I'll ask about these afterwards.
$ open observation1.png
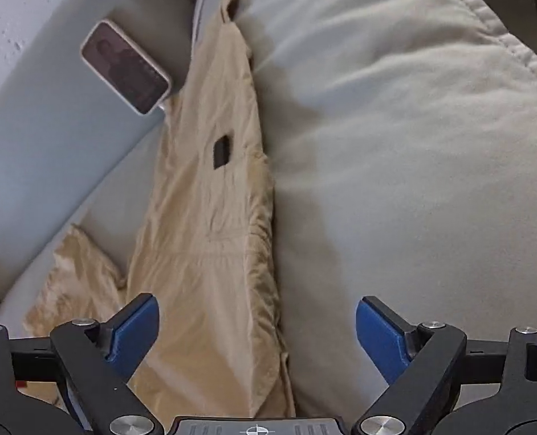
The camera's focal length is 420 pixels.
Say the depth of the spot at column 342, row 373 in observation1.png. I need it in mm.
233
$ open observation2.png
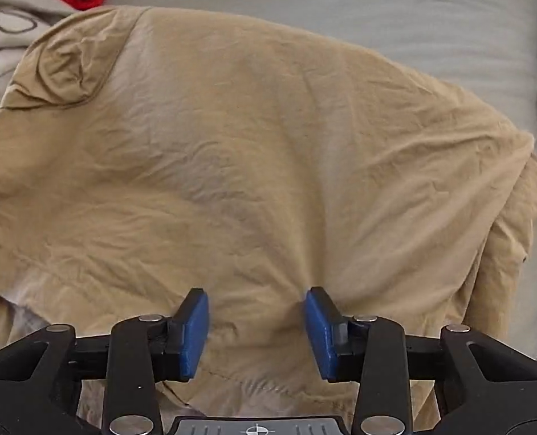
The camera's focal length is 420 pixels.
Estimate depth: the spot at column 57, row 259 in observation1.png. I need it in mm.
670
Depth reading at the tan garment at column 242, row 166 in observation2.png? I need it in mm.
182
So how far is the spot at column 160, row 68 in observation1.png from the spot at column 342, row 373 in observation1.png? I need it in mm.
537
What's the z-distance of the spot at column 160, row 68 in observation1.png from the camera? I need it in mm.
612
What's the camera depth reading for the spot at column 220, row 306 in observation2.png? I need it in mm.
150
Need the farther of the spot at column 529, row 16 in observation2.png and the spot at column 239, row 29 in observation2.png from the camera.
spot at column 529, row 16 in observation2.png
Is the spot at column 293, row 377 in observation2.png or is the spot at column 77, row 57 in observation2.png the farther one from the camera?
spot at column 77, row 57 in observation2.png
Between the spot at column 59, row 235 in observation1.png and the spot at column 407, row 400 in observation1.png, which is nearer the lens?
spot at column 407, row 400 in observation1.png
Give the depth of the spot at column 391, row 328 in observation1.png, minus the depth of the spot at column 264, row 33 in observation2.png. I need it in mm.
-99
